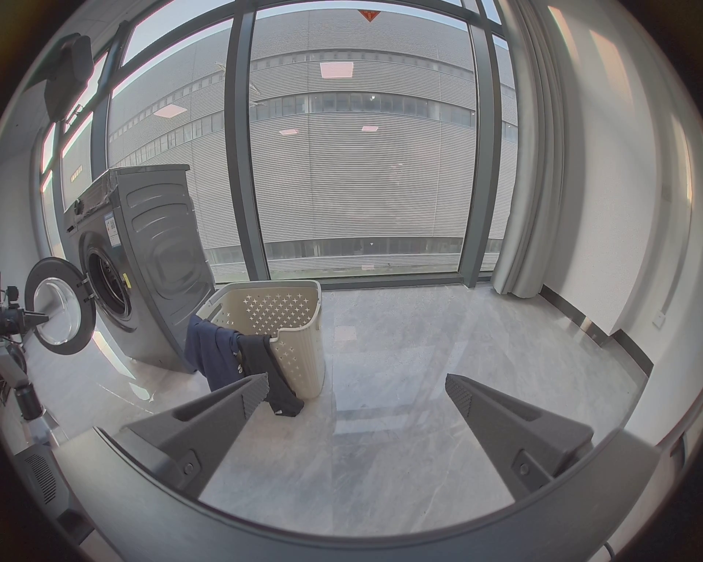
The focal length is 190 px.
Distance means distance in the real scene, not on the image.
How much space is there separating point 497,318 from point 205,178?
77.40 inches

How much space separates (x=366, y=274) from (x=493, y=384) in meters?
1.01

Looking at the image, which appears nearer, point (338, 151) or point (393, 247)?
point (338, 151)

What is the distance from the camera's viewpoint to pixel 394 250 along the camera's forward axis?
4.265 ft

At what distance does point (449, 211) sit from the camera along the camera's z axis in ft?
3.89

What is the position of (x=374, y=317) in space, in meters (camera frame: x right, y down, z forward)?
(0.122, 0.205, 1.027)

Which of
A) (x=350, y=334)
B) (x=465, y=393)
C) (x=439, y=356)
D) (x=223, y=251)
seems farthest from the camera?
(x=223, y=251)

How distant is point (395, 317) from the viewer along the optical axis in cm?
101.7

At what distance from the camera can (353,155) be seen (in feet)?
3.23

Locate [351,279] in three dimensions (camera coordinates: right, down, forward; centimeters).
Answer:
(-0.3, -0.2, 131.4)

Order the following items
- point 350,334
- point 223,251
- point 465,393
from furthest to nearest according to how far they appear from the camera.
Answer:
1. point 223,251
2. point 350,334
3. point 465,393

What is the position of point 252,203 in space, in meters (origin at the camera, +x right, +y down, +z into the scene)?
(-0.596, -0.460, 1.019)

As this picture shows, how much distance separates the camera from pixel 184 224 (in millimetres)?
626

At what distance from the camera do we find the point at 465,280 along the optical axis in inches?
51.21

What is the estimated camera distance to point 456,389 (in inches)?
3.38

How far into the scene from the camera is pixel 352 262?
1.32 meters

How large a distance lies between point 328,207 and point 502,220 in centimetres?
125.3

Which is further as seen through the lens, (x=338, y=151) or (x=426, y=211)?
(x=426, y=211)

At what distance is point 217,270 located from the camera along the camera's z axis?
1.22 m

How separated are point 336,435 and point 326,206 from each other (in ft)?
3.73

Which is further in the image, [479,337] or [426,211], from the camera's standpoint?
[426,211]

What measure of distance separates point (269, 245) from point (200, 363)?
91.2cm

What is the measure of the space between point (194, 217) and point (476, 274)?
1.72 metres
